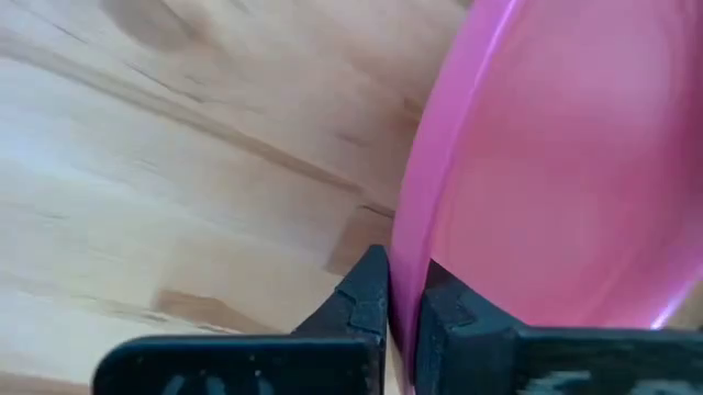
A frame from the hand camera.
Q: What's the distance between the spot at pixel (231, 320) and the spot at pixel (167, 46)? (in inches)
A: 4.7 inches
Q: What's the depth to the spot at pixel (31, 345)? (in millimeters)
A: 147 millimeters
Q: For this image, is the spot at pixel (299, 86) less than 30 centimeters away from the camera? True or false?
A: True
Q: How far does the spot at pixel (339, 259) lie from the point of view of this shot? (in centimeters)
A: 17.3 centimeters
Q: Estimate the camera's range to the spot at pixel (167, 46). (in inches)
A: 5.0 inches
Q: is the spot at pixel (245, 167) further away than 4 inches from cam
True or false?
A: True
